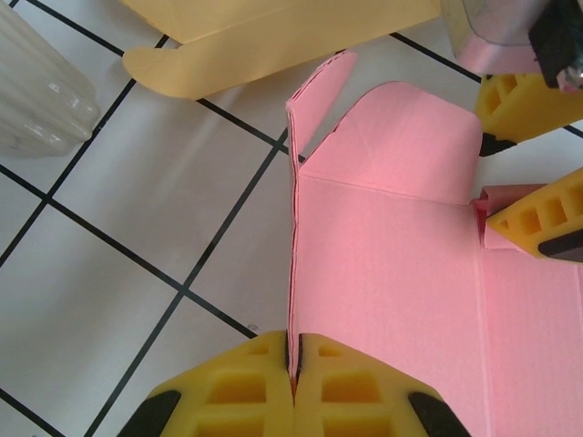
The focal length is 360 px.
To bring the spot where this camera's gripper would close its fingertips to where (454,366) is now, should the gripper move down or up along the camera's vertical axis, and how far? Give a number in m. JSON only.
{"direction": "down", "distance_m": 0.039}

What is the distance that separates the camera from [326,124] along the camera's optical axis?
0.215 meters

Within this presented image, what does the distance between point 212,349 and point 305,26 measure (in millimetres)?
189

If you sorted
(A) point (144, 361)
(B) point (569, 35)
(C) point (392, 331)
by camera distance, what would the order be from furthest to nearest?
(A) point (144, 361) → (C) point (392, 331) → (B) point (569, 35)

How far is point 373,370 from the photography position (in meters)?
0.071

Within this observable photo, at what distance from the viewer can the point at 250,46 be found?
20.5 centimetres

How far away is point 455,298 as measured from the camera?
7.26 inches

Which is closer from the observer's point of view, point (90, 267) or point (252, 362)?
point (252, 362)

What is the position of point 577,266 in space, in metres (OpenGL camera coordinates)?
(0.153, -0.024, -0.189)

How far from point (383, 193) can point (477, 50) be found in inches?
3.74

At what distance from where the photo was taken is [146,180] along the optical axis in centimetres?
21.3

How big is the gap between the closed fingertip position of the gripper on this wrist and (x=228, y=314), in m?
0.113

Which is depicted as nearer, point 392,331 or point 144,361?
point 392,331

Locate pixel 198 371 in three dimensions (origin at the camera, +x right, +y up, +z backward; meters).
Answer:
(-0.018, -0.030, -0.070)

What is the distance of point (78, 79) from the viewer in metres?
0.200

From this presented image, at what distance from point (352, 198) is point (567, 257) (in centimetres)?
8.2

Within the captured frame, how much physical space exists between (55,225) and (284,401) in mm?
204

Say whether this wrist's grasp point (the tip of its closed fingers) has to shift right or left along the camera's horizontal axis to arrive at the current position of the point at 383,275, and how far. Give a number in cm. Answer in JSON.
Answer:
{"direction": "right", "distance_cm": 4.4}

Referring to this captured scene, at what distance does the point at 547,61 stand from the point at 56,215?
0.778ft

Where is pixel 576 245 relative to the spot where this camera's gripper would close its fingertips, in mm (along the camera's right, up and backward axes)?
(94, 26, -25)

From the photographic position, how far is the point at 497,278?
189 mm

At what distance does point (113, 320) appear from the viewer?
0.658ft

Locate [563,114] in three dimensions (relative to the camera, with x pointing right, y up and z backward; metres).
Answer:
(0.118, 0.046, -0.154)

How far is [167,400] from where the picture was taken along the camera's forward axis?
61mm

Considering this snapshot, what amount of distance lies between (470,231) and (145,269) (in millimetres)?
181

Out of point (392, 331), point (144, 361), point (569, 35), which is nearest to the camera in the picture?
point (569, 35)
